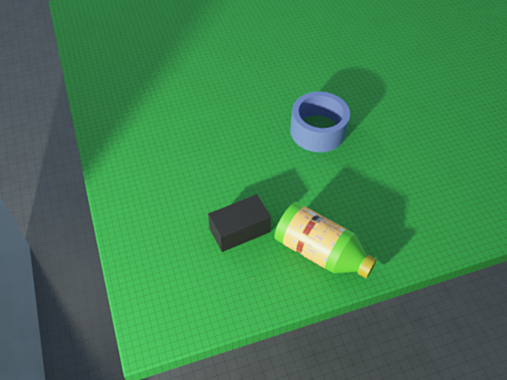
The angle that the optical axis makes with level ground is 53 degrees.
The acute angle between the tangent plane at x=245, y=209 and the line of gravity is 90 degrees.
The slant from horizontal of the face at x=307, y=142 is 90 degrees.
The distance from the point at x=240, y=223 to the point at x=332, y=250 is 13.7 centimeters.
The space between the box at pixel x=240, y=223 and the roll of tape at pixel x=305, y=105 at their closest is 15.2 centimeters.
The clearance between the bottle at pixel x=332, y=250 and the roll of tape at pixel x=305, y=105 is 14.1 centimeters.
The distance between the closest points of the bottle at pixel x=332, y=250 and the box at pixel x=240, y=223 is 1.8 centimeters.
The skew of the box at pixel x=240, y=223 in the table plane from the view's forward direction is 63 degrees.
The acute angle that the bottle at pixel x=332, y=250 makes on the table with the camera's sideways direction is 34 degrees.
